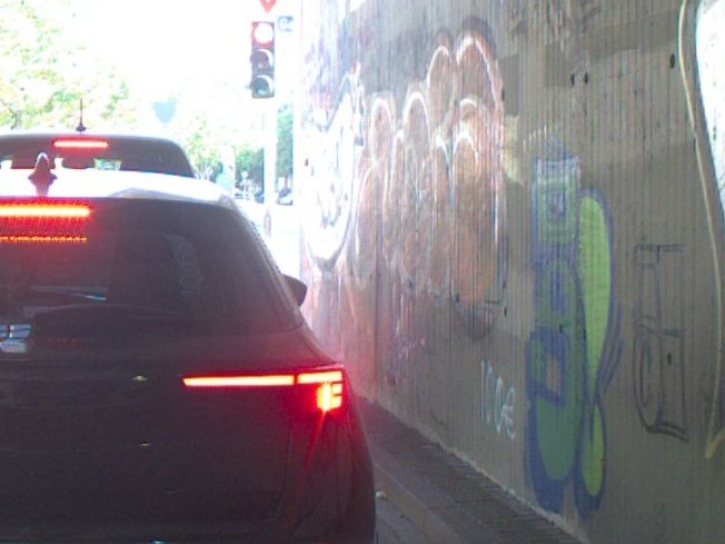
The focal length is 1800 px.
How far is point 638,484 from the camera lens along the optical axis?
7097mm

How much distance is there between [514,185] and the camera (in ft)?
28.9

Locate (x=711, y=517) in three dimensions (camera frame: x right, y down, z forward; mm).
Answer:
(1169, 791, 6354)

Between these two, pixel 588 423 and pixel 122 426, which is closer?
pixel 122 426

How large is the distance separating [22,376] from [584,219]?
12.6 feet

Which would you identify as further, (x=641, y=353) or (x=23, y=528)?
(x=641, y=353)

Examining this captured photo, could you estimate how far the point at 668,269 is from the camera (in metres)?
6.75

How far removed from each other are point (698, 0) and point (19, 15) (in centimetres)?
7296

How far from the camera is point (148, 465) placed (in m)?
4.33

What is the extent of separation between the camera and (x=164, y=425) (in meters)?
4.27

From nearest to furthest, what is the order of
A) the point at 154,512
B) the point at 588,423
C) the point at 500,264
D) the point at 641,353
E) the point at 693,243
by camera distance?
the point at 154,512, the point at 693,243, the point at 641,353, the point at 588,423, the point at 500,264

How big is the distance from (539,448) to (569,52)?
1754mm

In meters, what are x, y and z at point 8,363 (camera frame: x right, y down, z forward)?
(-0.85, 0.21, 4.24)

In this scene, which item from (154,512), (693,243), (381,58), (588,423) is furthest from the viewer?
(381,58)

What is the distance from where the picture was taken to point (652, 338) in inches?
271

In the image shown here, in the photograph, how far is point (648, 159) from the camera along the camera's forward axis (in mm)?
6917

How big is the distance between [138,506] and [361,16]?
29.2ft

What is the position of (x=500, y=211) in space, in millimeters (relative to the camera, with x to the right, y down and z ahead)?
(674, -285, 9027)

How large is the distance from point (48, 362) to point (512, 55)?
499 cm

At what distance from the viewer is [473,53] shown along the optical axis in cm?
961

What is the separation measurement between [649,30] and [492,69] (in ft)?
7.83

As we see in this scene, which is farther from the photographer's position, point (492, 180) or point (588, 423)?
point (492, 180)

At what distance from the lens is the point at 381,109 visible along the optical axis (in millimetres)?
12098
